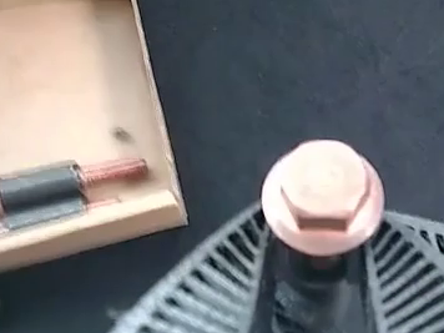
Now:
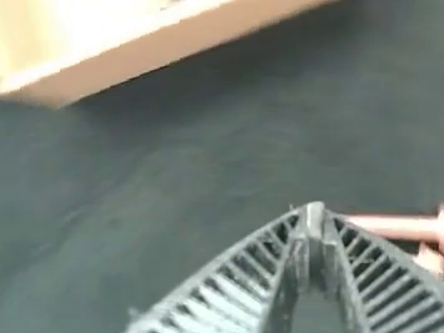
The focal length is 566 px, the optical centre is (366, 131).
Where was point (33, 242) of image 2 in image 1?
out of view
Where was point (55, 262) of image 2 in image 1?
out of view
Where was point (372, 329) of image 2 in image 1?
on the gripper
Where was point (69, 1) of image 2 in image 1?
out of view
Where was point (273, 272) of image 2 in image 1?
on the gripper
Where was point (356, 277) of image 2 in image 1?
on the gripper
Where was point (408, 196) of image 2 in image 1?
out of view
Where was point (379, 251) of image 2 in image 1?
on the gripper
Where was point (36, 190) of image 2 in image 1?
out of view
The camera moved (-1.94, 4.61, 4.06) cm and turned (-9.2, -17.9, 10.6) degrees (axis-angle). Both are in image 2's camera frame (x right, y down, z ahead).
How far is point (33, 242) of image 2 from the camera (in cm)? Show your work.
Same point in image 1: out of view, so can't triangulate
Estimated depth: about 25.5 cm
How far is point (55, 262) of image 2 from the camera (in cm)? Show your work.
Same point in image 1: out of view, so can't triangulate
Estimated depth: about 25.3 cm
